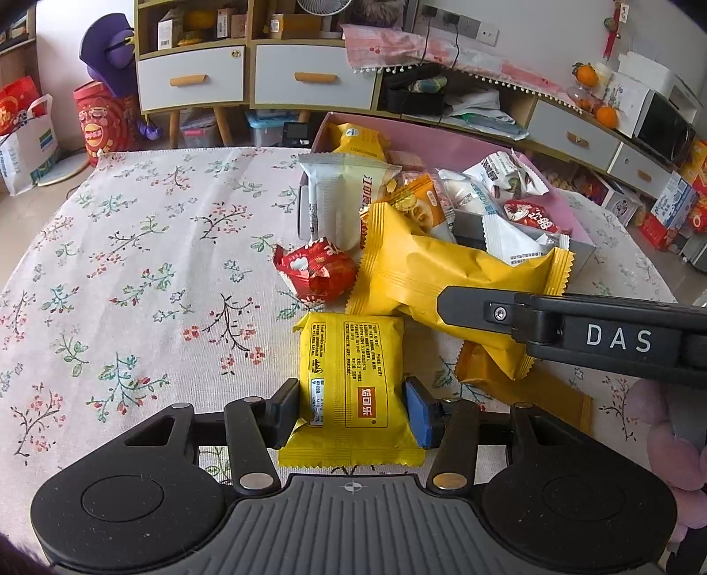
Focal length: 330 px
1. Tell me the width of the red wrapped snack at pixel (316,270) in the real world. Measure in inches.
My estimate is 1.7 in.
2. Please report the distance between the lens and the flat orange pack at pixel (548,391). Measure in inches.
Roughly 7.0 in.
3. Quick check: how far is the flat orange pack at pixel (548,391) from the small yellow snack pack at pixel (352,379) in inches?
5.1 in
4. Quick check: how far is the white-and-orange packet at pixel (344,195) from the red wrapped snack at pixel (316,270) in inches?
Roughly 2.0 in.
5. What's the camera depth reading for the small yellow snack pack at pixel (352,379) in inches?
Depth: 5.5 in.
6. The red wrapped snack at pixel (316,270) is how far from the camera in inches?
About 7.2 in from the camera.
